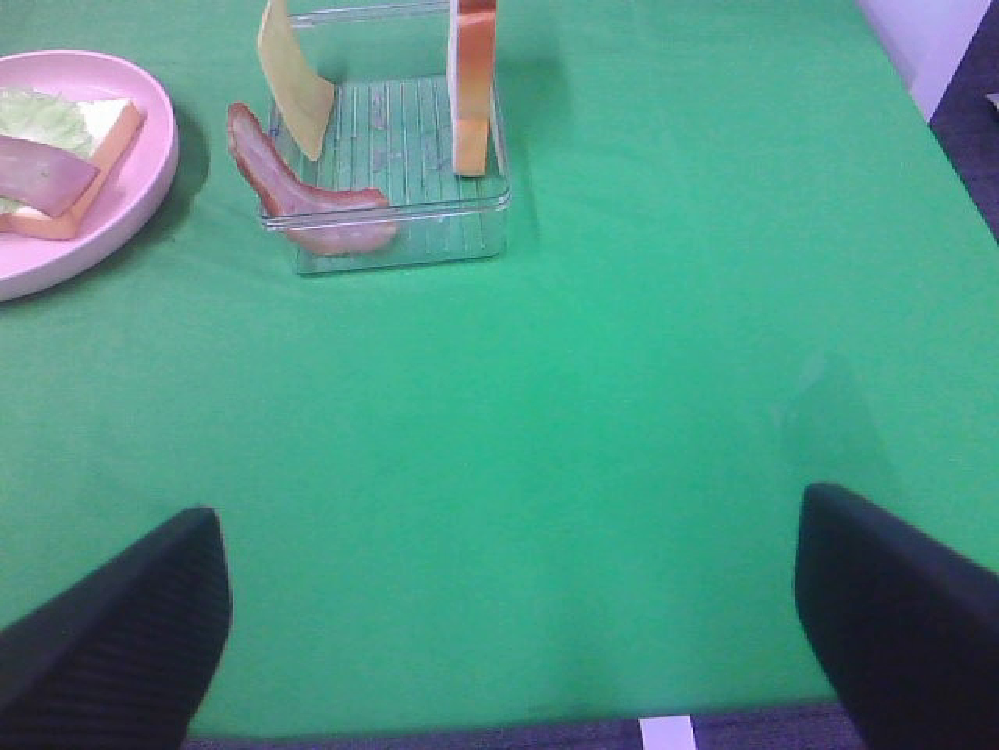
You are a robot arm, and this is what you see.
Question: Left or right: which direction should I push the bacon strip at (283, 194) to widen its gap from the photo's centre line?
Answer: Left.

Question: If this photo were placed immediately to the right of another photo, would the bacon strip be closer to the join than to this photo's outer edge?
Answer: Yes.

